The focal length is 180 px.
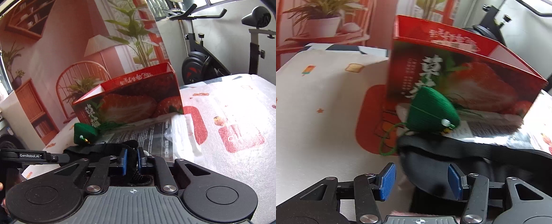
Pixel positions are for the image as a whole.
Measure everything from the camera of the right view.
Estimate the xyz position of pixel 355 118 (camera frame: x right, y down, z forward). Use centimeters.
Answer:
(-9.4, 0.9, 27.7)

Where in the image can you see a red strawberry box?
[471,76]

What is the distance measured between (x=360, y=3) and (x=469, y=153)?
0.72m

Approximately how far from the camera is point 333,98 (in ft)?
0.99

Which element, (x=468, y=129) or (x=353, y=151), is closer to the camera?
(x=353, y=151)

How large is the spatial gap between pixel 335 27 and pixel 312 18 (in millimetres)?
115

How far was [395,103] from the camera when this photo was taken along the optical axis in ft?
0.97

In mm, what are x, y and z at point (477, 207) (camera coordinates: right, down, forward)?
(27, 40, 63)

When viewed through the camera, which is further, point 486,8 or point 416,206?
point 486,8

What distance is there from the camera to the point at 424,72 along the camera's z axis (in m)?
0.26

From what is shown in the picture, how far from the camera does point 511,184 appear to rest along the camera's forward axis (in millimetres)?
80

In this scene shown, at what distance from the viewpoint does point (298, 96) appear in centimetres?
28.7

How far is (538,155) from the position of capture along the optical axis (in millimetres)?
181

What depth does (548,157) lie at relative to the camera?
174mm

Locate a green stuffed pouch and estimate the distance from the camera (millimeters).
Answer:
[432,112], 207 millimeters

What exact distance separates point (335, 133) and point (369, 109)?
7.7 cm

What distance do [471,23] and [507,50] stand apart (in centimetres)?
114.3

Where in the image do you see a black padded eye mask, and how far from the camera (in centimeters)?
(471, 159), 19.7 centimeters

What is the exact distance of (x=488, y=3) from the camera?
118.2 centimetres

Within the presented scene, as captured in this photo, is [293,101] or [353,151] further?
[293,101]

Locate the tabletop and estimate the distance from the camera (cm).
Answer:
[294, 131], 22.7 cm
